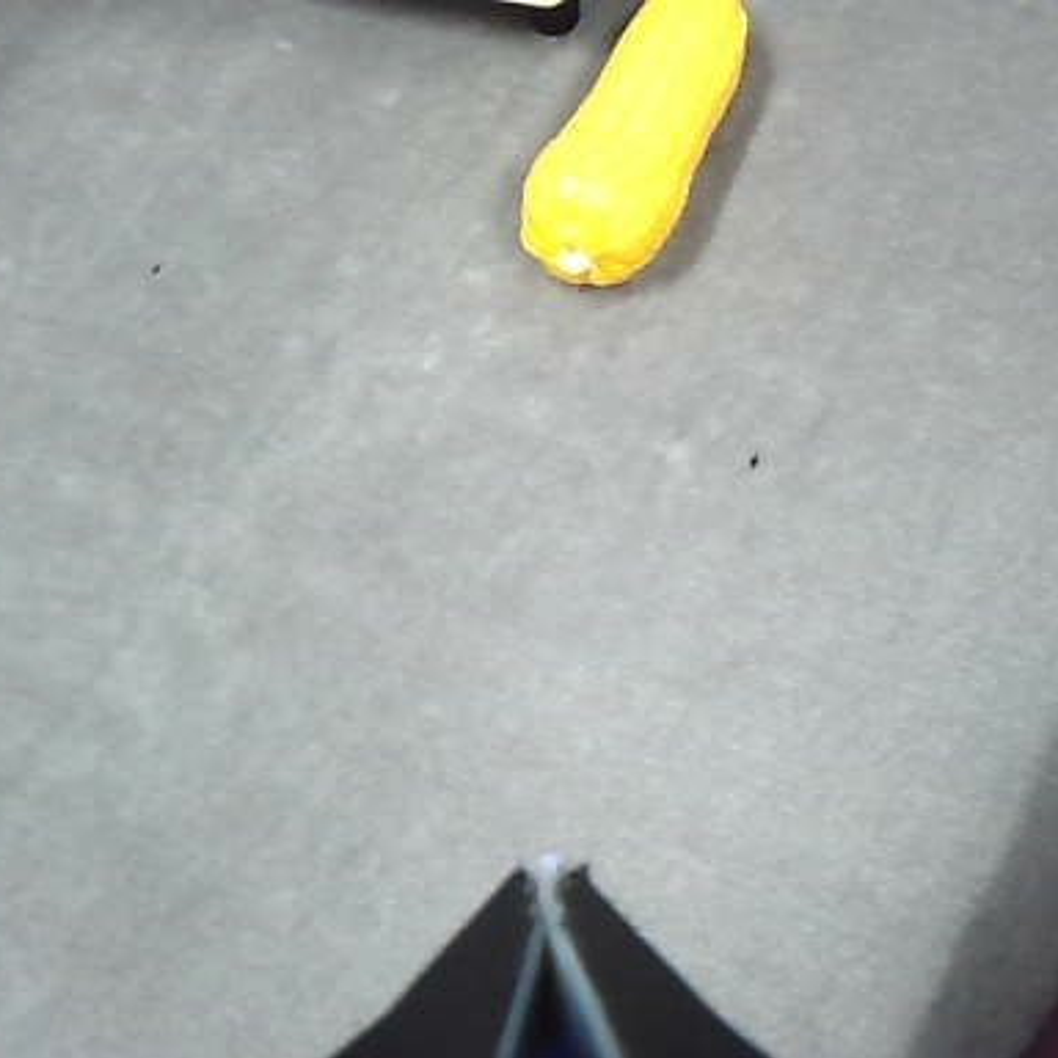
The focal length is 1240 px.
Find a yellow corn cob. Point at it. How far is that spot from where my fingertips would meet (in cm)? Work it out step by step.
Where the fingertips would meet: at (555, 897), depth ≈ 13.4 cm
Yellow corn cob: at (637, 141), depth ≈ 37.2 cm
Ahead = object depth - fingertip depth = 37.2 - 13.4 = 23.8 cm
Right of the fingertips ≈ 2.4 cm
Down from the fingertips ≈ -18.0 cm
Total distance = sqrt(ahead^2 + right^2 + down^2) = sqrt(23.8^2 + 2.4^2 + (-18.0)^2) = 29.9 cm
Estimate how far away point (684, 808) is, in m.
0.316
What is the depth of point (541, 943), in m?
0.110
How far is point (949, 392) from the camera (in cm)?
36.6
